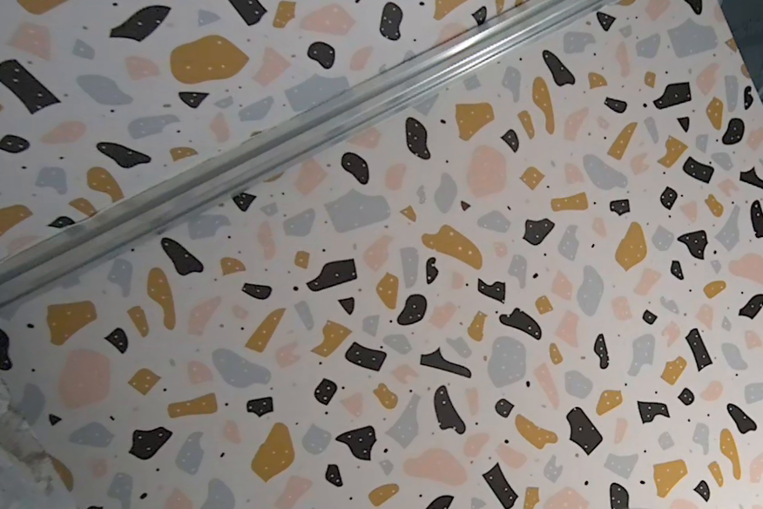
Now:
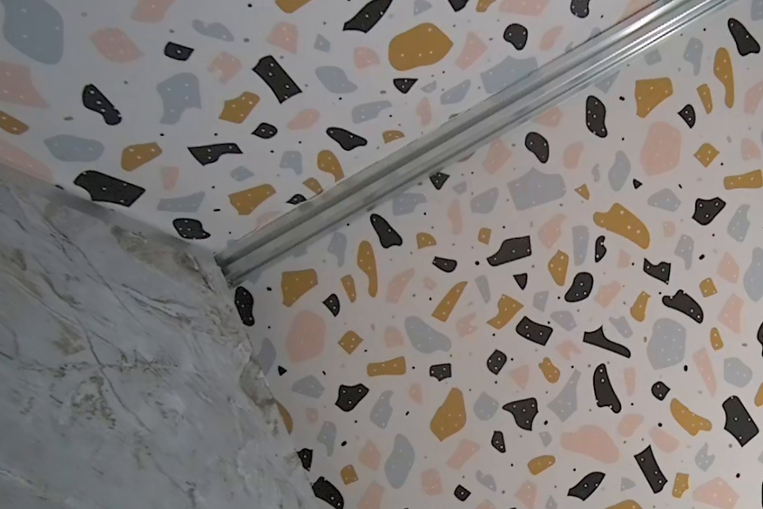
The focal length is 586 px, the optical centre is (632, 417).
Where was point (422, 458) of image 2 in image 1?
[245, 502]
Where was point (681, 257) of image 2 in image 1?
[515, 276]
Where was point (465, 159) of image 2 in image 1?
[273, 179]
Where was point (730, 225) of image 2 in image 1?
[560, 244]
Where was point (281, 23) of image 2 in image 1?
[27, 24]
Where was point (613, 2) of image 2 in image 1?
[425, 27]
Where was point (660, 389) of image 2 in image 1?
[504, 406]
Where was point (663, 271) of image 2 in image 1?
[498, 291]
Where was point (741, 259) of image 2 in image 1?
[573, 276]
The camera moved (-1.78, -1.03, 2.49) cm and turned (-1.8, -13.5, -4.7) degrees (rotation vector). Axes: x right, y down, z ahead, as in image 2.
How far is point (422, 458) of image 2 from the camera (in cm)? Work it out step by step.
Match in image 1: (245, 502)
Lens distortion: small
With the camera's turn undone = (245, 502) rotated by (1.8, 13.5, 4.7) degrees = (416, 452)
Disparity in x = 416 - 422 = -6 px, too small to triangulate
Depth ≈ 73.7 cm
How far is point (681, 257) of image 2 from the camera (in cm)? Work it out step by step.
Match in image 1: (515, 276)
Lens distortion: small, but non-square pixels can throw off triangulation
Depth ≈ 74.3 cm
